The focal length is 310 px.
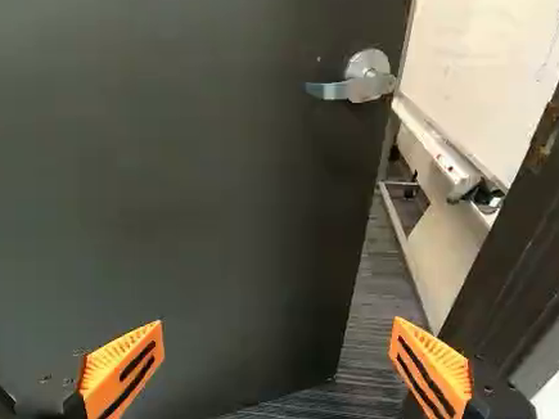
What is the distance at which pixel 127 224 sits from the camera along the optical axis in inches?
21.28

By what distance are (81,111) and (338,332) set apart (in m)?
0.852

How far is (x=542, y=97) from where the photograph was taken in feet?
2.456

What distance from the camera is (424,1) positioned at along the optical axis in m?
1.608

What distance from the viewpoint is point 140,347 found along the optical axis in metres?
0.146

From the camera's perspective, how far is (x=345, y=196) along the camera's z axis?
68.6cm

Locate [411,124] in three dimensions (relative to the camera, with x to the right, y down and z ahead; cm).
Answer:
(60.7, -38.3, 150.9)

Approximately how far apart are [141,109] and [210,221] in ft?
0.722

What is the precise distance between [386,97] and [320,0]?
20.2cm

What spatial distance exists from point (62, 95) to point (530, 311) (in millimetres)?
597

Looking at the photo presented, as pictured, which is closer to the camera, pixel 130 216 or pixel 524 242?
pixel 524 242

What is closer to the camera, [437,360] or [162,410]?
[437,360]

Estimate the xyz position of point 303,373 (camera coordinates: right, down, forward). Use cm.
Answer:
(8.2, 55.6, 96.8)

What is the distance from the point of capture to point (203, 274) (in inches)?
25.30

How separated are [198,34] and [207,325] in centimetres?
58.7

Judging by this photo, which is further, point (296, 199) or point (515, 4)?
point (515, 4)

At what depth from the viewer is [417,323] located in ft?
4.247

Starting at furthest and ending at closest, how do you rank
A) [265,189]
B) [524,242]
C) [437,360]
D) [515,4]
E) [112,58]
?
[515,4] > [265,189] > [112,58] > [524,242] > [437,360]

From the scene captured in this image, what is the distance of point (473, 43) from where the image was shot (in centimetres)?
111.1

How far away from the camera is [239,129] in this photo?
540 mm

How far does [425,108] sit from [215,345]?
136.8 cm

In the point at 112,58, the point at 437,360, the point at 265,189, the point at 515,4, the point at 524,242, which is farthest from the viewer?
the point at 515,4

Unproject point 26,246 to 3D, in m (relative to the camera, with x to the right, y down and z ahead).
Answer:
(-0.427, 0.061, 0.493)
